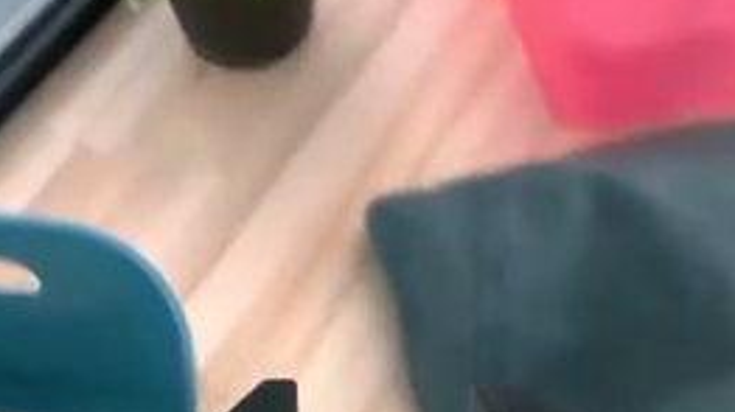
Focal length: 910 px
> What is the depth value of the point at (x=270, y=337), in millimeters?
368 millimeters
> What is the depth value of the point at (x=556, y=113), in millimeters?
427 millimeters
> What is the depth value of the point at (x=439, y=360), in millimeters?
329 millimeters
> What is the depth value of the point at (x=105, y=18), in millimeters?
462 millimeters
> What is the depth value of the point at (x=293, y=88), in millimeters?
442 millimeters
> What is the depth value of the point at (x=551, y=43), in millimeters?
406 millimeters
